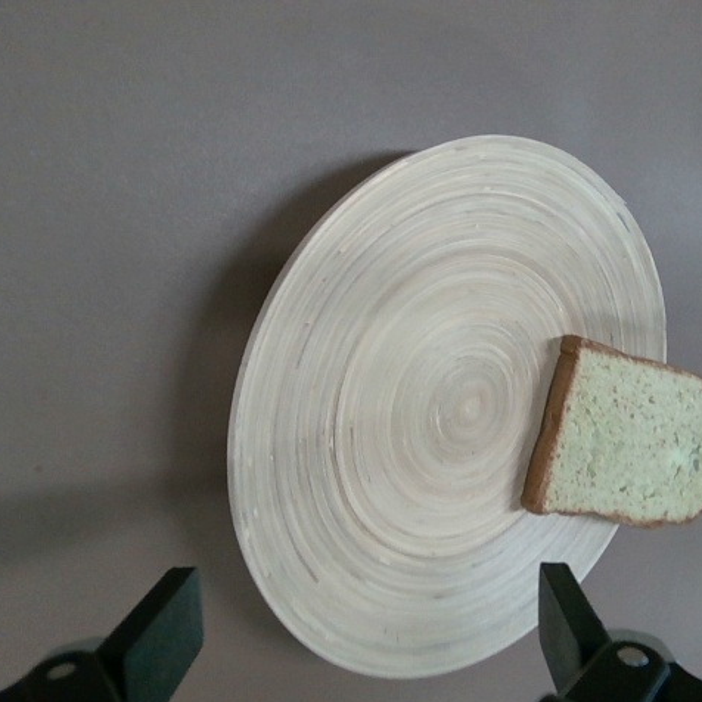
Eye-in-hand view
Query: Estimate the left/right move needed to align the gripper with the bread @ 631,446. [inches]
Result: right by 6.2
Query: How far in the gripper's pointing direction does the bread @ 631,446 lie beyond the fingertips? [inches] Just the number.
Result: 8.3
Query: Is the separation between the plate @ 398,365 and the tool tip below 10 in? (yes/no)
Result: Yes.
